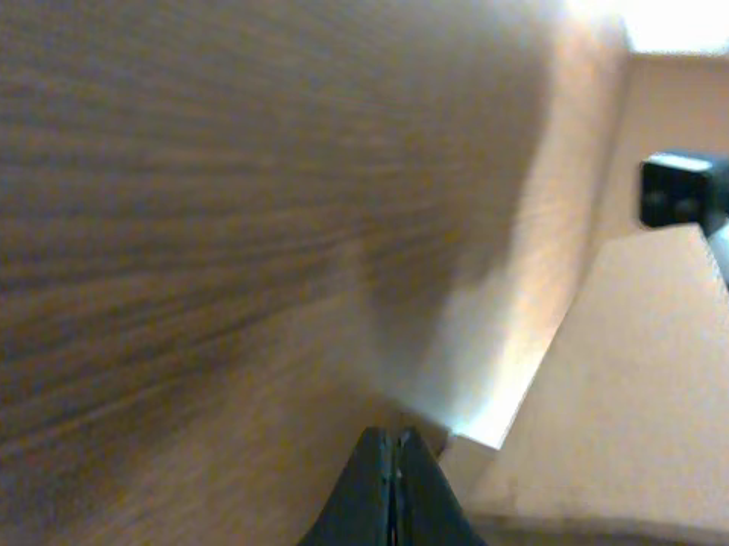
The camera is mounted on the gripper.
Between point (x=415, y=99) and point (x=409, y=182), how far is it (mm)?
27 millimetres
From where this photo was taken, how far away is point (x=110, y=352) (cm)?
8.5 centimetres
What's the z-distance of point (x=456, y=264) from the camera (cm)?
22.6 centimetres
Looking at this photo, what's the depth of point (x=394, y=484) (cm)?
7.1 centimetres
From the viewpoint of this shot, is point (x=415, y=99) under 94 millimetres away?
no
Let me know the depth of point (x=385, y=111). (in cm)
14.0 centimetres
